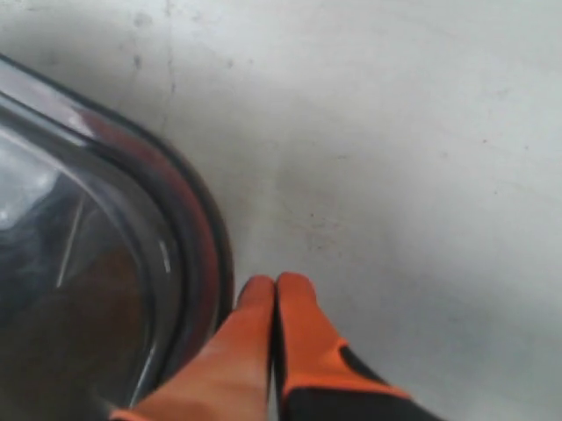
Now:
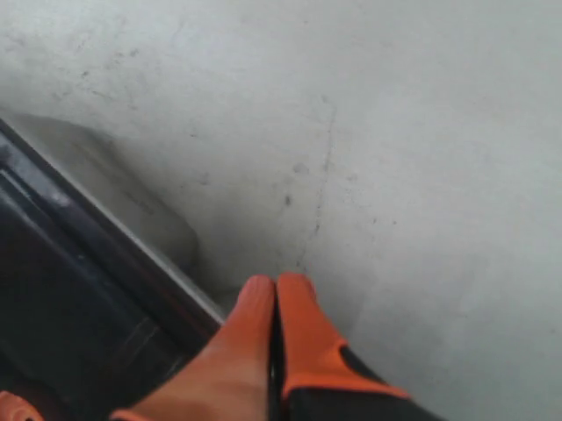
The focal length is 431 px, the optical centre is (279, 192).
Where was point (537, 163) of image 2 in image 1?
out of view
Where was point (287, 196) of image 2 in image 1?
[136, 58]
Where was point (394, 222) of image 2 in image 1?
[251, 60]
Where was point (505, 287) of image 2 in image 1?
[382, 111]
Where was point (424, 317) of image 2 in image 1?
[301, 168]
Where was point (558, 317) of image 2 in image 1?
[447, 135]
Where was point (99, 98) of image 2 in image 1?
out of view
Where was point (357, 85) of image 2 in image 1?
out of view
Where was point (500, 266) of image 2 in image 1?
[372, 87]
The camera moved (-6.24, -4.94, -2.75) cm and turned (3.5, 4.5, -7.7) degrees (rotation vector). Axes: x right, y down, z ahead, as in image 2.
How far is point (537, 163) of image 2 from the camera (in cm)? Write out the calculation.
Same point in image 1: out of view, so can't triangulate
Depth by eye ≈ 16.0 cm
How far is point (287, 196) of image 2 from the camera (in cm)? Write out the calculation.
Same point in image 1: (136, 58)
Lens distortion: small
Without the rotation = (136, 58) rotated by (-3.5, -4.5, 7.7) degrees = (118, 63)
Shift in x = 118 - 287 = -169 px
Pixels from centre = 118 - 279 = -161 px
Depth = (focal length · move right - pixels from centre · move ahead) / shift = (431 · (-6.24) - (-161) · (-2.75)) / (-169) = (-2689.44 - 442.75) / (-169) = -3132.19 / (-169) = 18.5 cm
